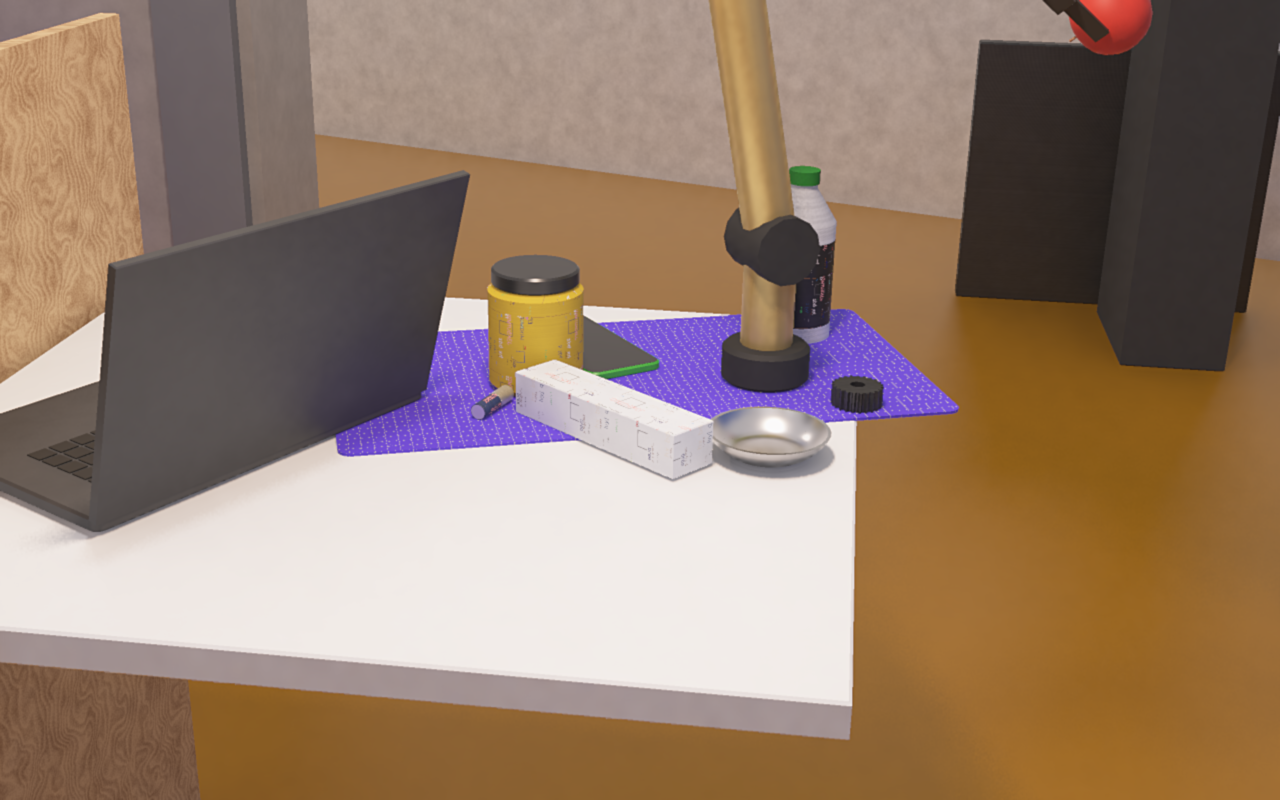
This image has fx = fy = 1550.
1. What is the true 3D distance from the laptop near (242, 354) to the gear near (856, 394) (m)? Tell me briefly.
Taking depth into account, the laptop near (242, 354) and the gear near (856, 394) are 0.52 m apart.
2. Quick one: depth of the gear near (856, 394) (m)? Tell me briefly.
Seen from the camera, the gear near (856, 394) lies at a depth of 1.33 m.
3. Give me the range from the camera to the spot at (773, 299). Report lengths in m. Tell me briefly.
Seen from the camera, the spot at (773, 299) lies at a depth of 1.36 m.
